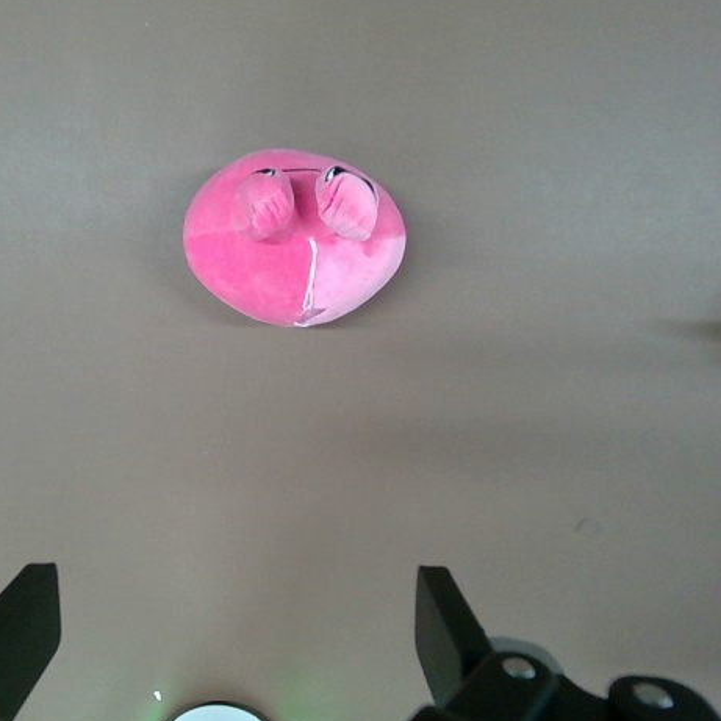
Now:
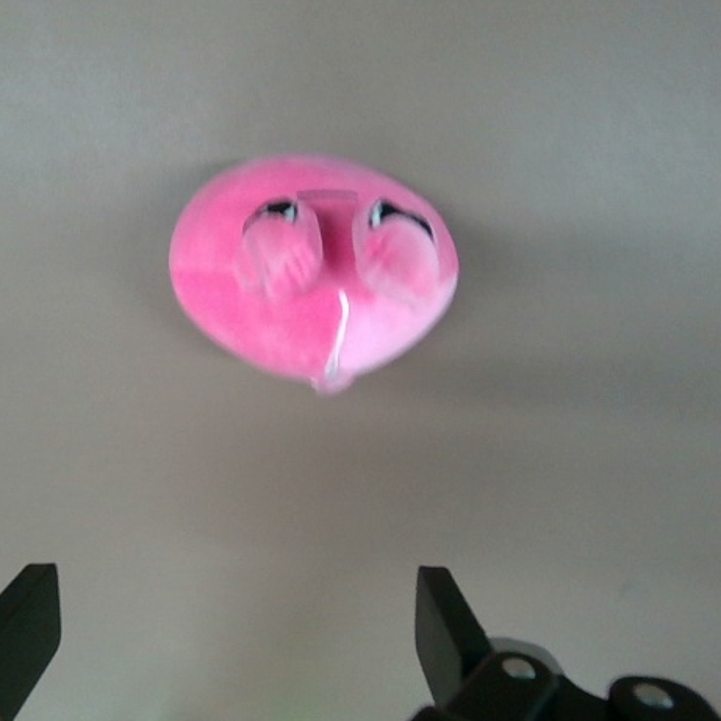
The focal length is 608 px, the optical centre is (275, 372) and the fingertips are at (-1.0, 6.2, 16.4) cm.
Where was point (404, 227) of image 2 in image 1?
[350, 179]
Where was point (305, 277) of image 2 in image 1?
[281, 215]
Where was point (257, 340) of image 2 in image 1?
[250, 287]
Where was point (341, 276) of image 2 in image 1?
[310, 226]
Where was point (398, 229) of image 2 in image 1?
[345, 179]
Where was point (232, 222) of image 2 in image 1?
[230, 193]
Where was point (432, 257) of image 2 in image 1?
[373, 201]
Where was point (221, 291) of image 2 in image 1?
[222, 248]
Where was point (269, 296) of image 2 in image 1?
[256, 231]
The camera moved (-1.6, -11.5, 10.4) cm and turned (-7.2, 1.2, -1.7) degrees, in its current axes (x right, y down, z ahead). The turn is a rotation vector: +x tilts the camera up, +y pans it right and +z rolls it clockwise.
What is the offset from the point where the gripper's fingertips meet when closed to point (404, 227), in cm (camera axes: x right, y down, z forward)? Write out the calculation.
In image 1: (350, 179)
Lens distortion: small
Without the rotation = (350, 179) rotated by (7.2, -1.2, 1.7) degrees = (348, 94)
Disparity in y = 94 − 227 = -133 px
Pixels from centre = 94 − 372 = -278 px
Depth = (focal length × move down − pixels from centre × move ahead) / disparity = (608 × (-11.5) − (-278) × 10.4) / (-133) = (-6992 − (-2891.2)) / (-133) = -4100.8 / (-133) = 30.8 cm
Right of the camera = (x − centre x) × depth / focal length = (404 − 275) × 30.8 / 608 = 6.5 cm
Down from the camera = (y − centre y) × depth / focal length = (227 − 372) × 30.8 / 608 = -7.3 cm
From the fingertips = (right, down, depth) − fingertips = (6.5, -7.3, 30.8) − (-1.0, 6.2, 16.4) = (7.5, -13.5, 14.4) cm
Is that point where the fingertips would close? no
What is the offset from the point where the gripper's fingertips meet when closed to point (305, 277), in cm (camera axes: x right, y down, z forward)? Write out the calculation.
In image 1: (281, 215)
Lens distortion: small
Without the rotation = (281, 215) rotated by (7.2, -1.2, 1.7) degrees = (274, 130)
Disparity in y = 130 − 277 = -147 px
Pixels from centre = 130 − 372 = -242 px
Depth = (focal length × move down − pixels from centre × move ahead) / disparity = (608 × (-11.5) − (-242) × 10.4) / (-147) = (-6992 − (-2516.8)) / (-147) = -4475.2 / (-147) = 30.4 cm
Right of the camera = (x − centre x) × depth / focal length = (305 − 275) × 30.4 / 608 = 1.5 cm
Down from the camera = (y − centre y) × depth / focal length = (277 − 372) × 30.4 / 608 = -4.8 cm
From the fingertips = (right, down, depth) − fingertips = (1.5, -4.8, 30.4) − (-1.0, 6.2, 16.4) = (2.5, -11.0, 14.0) cm
Is that point where the fingertips would close? no
